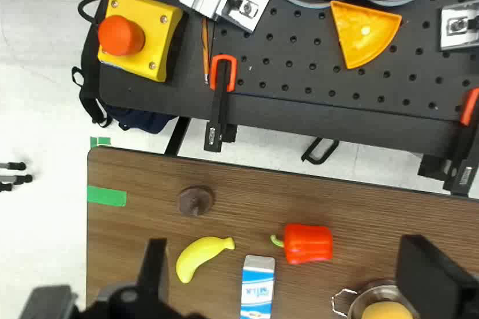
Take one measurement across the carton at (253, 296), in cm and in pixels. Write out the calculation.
True size ≈ 4.2 cm
Endpoints: (240, 296), (273, 298)
Size in the image = √((273 - 240)² + (298 - 296)²) = 33 px
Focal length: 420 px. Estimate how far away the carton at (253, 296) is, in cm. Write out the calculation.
Depth = focal length × true size / size in the image = 420 × 4.2 / 33 = 53.5 cm
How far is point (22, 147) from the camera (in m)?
1.443
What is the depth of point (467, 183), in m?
0.442
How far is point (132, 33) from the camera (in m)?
0.461
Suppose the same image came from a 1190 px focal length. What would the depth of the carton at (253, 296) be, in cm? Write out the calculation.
Depth = focal length × true size / size in the image = 1190 × 4.2 / 33 = 151.5 cm
